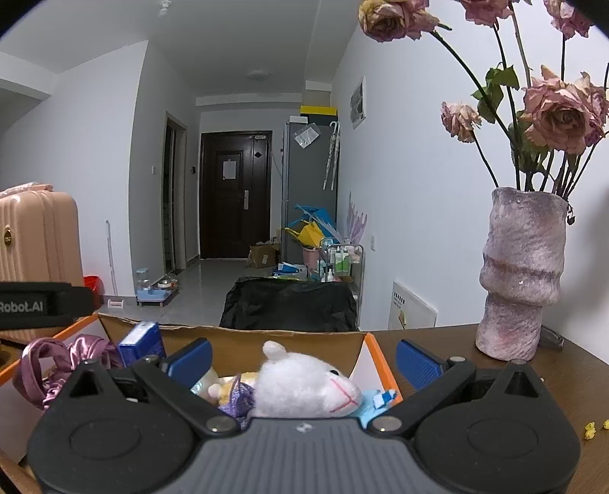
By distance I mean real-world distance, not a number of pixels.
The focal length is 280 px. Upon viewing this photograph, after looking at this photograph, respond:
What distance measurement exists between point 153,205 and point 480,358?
3253 mm

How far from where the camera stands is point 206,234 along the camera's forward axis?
14.822 ft

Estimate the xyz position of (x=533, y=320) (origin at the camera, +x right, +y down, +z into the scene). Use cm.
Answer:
(31.8, 6.4, 29.7)

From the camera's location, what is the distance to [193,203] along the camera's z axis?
415.7 centimetres

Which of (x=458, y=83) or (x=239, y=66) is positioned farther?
(x=239, y=66)

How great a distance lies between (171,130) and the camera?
3124mm

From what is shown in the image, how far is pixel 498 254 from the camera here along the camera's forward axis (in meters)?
0.316

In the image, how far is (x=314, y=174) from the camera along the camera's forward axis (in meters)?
2.747

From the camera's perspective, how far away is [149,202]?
8.761ft

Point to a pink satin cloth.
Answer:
(57, 361)

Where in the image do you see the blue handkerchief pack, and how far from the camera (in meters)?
[142,348], 0.223 meters

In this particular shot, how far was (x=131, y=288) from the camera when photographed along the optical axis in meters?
2.404

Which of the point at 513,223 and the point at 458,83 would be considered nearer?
the point at 513,223

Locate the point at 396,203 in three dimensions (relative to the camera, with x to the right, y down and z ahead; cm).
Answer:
(45.4, -35.6, 132.9)

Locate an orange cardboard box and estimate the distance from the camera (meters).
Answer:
(375, 359), 0.233 meters

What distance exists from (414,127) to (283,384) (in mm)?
1252

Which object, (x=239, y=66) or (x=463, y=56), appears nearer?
(x=463, y=56)

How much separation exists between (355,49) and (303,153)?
1.187 metres

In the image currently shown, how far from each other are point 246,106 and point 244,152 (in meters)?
0.791

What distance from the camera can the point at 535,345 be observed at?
306 millimetres
